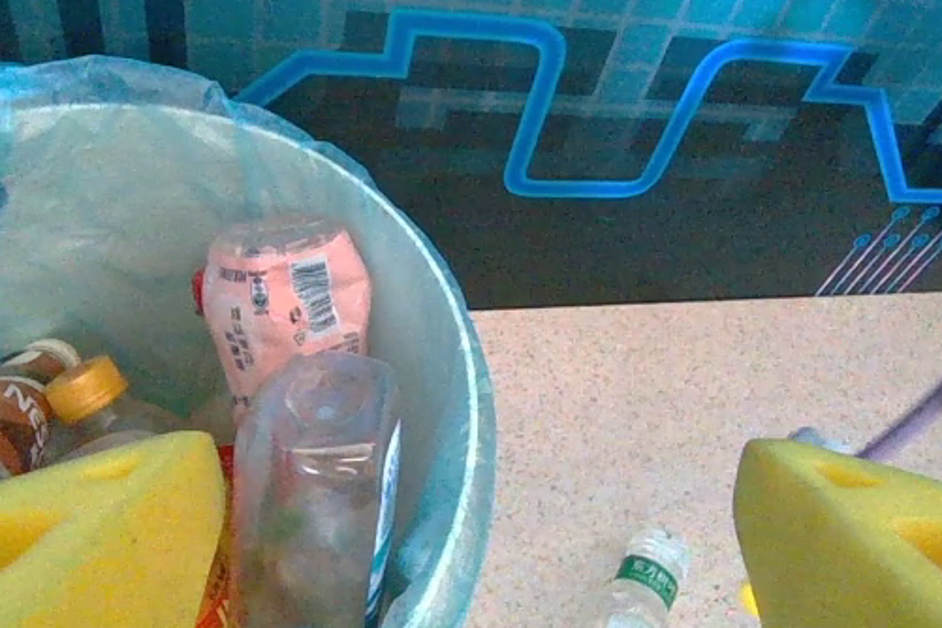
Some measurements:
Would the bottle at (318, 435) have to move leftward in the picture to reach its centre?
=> no
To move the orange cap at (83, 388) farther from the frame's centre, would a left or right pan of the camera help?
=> right
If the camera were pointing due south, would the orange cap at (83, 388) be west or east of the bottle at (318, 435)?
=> east
